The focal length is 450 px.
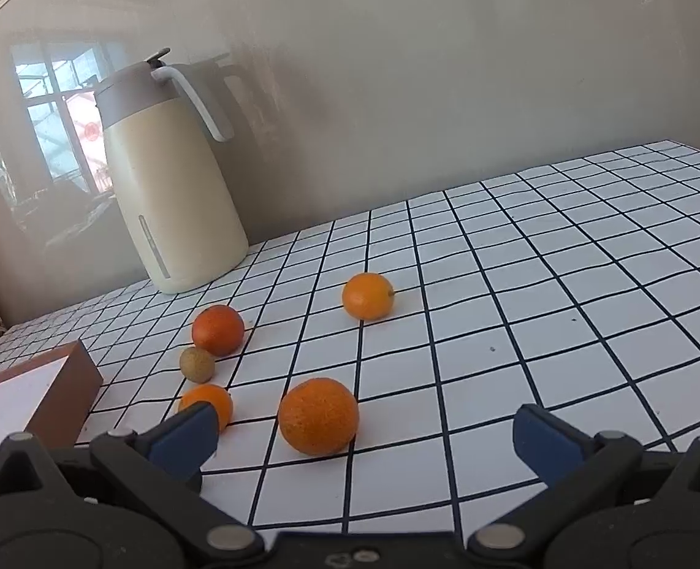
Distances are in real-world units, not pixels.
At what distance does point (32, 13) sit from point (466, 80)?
0.674 metres

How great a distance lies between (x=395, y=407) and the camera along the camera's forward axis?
234 millimetres

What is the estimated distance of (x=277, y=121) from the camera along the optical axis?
558mm

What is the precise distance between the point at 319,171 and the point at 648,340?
460 mm

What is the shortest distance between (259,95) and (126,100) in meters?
0.176

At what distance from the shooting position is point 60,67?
0.538 m

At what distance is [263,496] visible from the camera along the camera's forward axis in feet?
0.664

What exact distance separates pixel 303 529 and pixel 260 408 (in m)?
0.104

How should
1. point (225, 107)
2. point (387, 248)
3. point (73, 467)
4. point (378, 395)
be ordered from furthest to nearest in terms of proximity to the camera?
1. point (225, 107)
2. point (387, 248)
3. point (378, 395)
4. point (73, 467)

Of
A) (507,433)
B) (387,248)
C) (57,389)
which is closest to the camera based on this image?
(507,433)

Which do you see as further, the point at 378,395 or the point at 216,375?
the point at 216,375

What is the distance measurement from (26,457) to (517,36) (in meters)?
0.603

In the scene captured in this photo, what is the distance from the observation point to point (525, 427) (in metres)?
0.116

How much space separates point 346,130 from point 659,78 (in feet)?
1.442

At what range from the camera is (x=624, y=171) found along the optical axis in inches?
17.00

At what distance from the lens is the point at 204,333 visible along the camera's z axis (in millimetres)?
332

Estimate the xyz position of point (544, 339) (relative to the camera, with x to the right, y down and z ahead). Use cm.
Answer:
(10.9, 3.0, 24.0)

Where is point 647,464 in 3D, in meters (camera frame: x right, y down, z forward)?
(0.060, 0.036, 0.073)

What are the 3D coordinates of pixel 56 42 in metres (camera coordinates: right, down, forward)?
(-0.451, -0.372, 0.521)

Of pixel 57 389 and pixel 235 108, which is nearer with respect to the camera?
pixel 57 389

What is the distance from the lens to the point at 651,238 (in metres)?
0.293

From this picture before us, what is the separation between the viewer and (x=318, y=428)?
20.4 centimetres

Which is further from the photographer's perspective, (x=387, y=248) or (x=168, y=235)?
(x=168, y=235)
